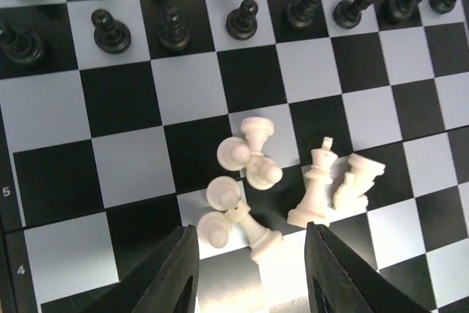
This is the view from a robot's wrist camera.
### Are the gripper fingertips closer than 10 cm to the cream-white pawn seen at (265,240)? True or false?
True

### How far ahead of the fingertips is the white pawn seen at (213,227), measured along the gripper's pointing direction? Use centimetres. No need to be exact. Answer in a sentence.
In the gripper's forward direction, the gap from the tips to the white pawn seen at (213,227) measures 3 cm.

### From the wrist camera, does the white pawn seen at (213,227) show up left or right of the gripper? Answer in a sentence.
Compared with the jaws, the white pawn seen at (213,227) is off to the left.

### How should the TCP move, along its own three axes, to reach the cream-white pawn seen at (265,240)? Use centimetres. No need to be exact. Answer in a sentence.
Measured from the fingertips in the gripper's own frame, the cream-white pawn seen at (265,240) lies 1 cm right, 3 cm down and 3 cm forward.

